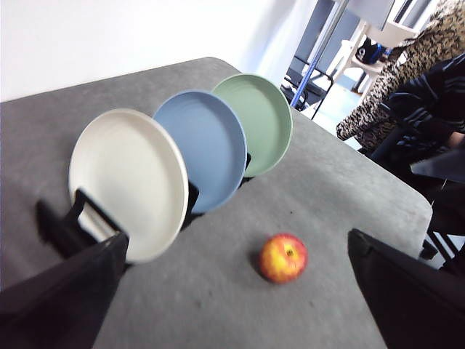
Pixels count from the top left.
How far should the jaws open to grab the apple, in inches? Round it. 3 inches
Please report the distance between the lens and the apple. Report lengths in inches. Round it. 20 inches
